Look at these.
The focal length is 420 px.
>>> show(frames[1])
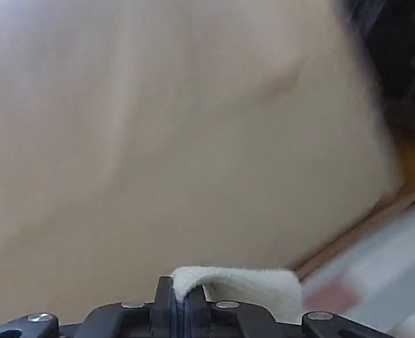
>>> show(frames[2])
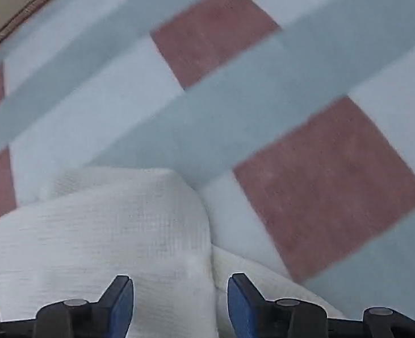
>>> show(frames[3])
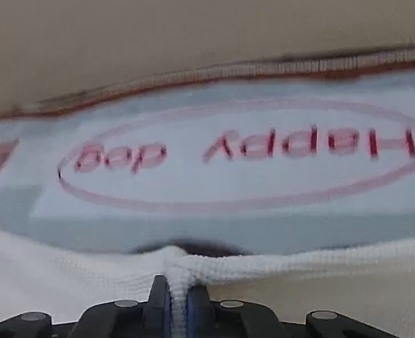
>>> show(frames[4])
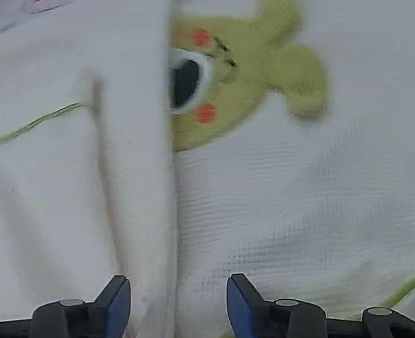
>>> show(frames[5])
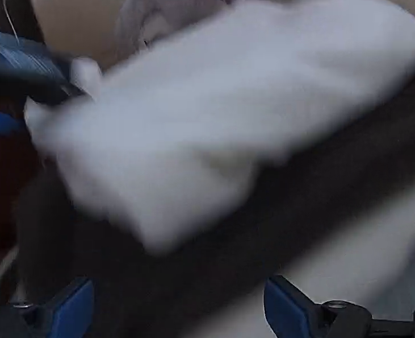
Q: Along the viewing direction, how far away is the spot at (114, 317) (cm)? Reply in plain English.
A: The camera is 22.7 centimeters from the spot at (114, 317).
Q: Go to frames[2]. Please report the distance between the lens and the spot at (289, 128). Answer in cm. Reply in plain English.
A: Looks like 19.1 centimeters.
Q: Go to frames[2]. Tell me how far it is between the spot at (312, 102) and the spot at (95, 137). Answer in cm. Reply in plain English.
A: They're about 12.5 centimeters apart.
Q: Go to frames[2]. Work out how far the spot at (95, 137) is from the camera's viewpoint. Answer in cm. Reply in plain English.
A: I'd say 24.2 centimeters.
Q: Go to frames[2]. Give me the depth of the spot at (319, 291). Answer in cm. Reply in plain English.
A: About 15.3 centimeters from the camera.
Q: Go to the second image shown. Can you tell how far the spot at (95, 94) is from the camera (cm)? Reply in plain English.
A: 26.1 centimeters from the camera.
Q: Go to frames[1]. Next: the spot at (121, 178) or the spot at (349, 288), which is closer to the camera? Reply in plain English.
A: The spot at (349, 288) is the nearer one.
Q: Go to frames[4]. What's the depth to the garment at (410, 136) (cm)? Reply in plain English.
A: 17.7 centimeters, roughly.
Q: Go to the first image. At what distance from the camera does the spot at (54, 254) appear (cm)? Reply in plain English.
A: The depth is 44.0 centimeters.
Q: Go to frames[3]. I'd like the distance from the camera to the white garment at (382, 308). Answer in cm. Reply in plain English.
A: The camera is 14.1 centimeters from the white garment at (382, 308).
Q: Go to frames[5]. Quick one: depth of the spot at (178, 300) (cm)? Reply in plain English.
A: It's 23.3 centimeters away.
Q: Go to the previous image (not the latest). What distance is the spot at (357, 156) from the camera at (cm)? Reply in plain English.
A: Roughly 18.3 centimeters.
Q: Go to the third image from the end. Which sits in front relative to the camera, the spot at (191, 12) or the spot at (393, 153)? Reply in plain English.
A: The spot at (393, 153) is closest.
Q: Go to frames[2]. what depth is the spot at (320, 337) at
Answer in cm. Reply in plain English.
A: It's 7.9 centimeters away.
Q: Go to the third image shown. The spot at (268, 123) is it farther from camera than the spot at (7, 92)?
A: Nope
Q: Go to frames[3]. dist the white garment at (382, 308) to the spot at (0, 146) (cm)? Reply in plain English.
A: Estimated: 37.8 centimeters.
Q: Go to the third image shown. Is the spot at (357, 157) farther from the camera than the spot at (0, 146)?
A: Nope
